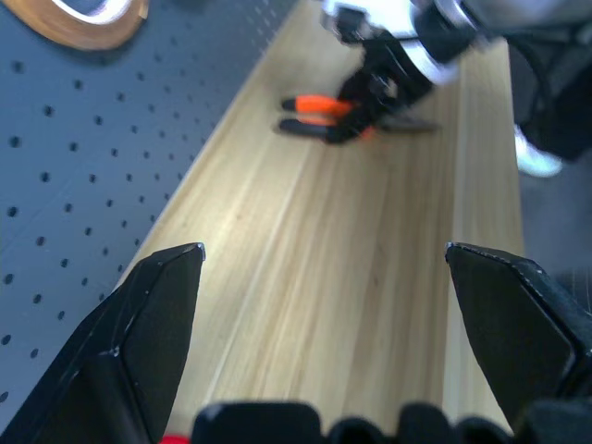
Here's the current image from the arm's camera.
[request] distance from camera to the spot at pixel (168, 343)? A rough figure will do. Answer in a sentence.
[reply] The camera is 78 millimetres from the spot at pixel (168, 343).
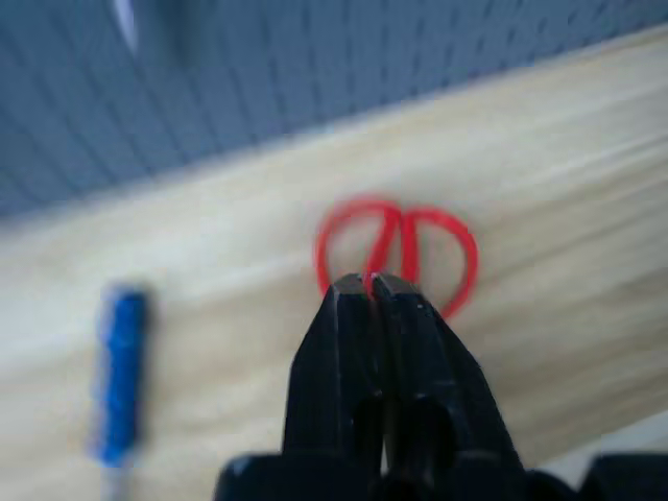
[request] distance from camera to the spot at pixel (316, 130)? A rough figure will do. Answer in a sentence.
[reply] The camera is 293 millimetres from the spot at pixel (316, 130).
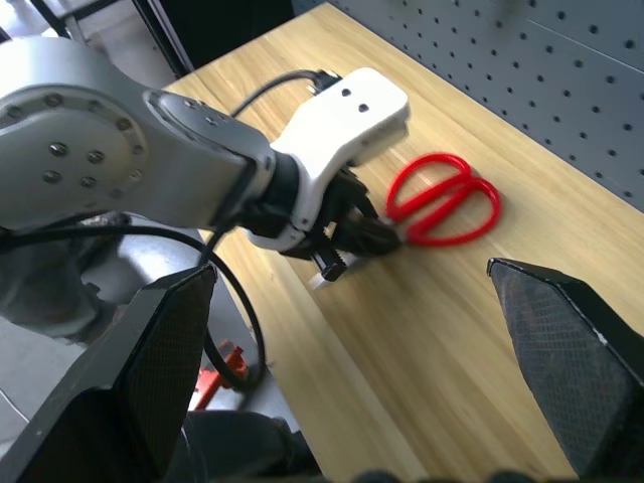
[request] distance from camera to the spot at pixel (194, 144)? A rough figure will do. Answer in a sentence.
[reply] The camera is 175 millimetres from the spot at pixel (194, 144).
